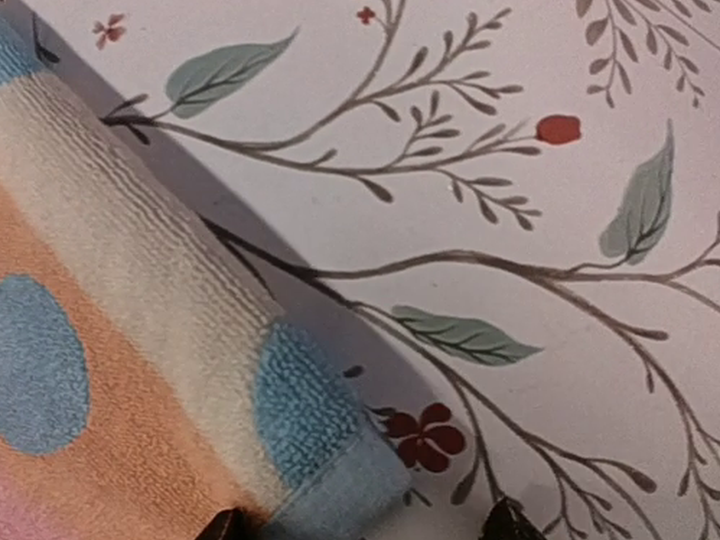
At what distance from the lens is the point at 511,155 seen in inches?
3.65

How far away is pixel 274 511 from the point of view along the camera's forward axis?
3.54 inches

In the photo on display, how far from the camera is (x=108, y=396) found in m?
0.097

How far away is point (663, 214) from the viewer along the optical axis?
8.8cm

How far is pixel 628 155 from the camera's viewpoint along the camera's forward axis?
0.293 ft

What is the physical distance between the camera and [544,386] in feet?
0.301

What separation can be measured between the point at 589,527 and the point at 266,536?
0.230ft

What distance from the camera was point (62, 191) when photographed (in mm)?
98

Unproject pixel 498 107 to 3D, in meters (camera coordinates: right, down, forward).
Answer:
(0.028, -0.033, 0.093)

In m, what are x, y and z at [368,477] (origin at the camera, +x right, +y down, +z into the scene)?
(0.002, 0.040, 0.090)

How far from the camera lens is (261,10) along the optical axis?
100 millimetres

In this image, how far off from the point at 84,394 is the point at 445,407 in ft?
0.264

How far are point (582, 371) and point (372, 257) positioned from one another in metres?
0.048

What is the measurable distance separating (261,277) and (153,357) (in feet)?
0.093

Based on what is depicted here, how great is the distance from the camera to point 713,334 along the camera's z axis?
8.6cm

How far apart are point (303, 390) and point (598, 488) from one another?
0.066 metres

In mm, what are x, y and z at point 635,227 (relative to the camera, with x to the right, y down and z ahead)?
(56, -9, 89)

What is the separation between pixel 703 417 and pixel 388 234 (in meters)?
0.080
